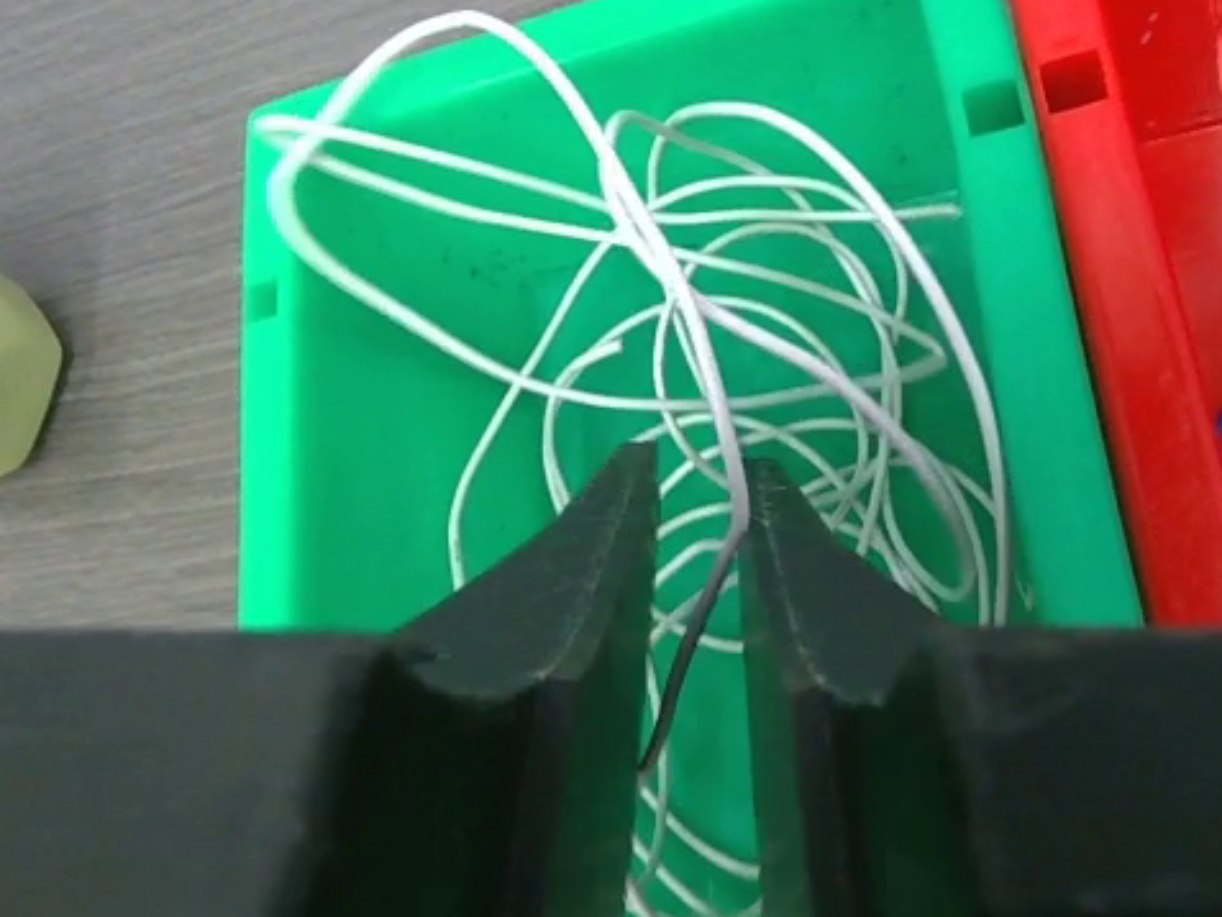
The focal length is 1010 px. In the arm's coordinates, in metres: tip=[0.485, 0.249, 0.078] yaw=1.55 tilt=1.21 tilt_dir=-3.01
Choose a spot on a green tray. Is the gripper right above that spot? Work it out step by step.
Green tray: at (864, 21)
Where the gripper would land: (792, 534)
Error right in the picture ~ 0.033 m
Error up in the picture ~ 0.063 m
Picture right, in the arm's axes = (cos(yaw), sin(yaw)) = (cos(1.55), sin(1.55)) = (0.021, 1.000)
Picture up, in the arm's axes = (-sin(yaw), cos(yaw)) = (-1.000, 0.021)
Move = error right * picture right + error up * picture up = 0.033 * (0.021, 1.000) + 0.063 * (-1.000, 0.021) = (-0.062, 0.034) m
New position = tip + move = (0.485, 0.249) + (-0.062, 0.034) = (0.423, 0.283) m
Distance to move = sqrt((-0.062)**2 + 0.034**2) = 0.071 m
Lined up (within 0.02 m)? 0.071 >= 0.02, so no
